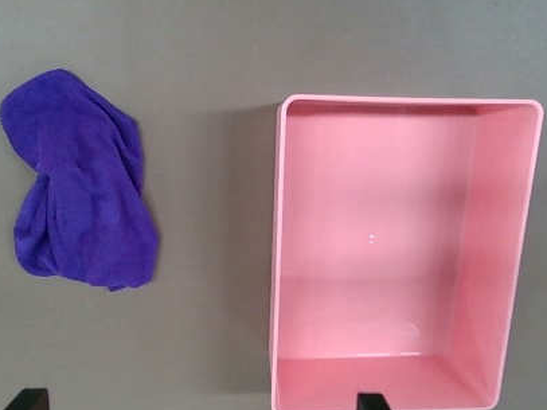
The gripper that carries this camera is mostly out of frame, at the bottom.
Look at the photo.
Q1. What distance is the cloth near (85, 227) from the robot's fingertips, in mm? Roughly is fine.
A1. 416 millimeters

